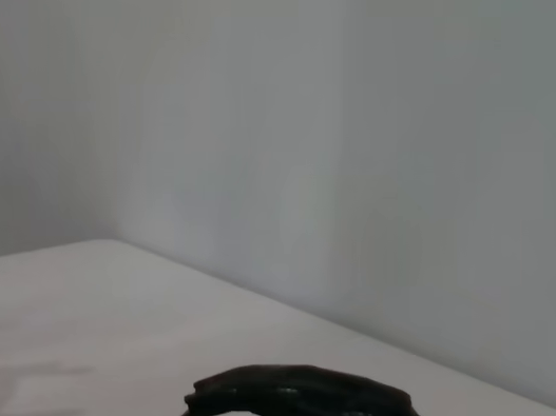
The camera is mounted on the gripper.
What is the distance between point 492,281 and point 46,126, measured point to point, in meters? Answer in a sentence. A straight line from point 492,281 to point 46,126 would be 0.779 m long.
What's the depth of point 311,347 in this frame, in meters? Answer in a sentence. The range from the camera to point 311,347 is 0.571 m.
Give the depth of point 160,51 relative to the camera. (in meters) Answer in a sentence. The range from the camera to point 160,51 is 0.760 m.
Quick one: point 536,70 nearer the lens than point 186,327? Yes
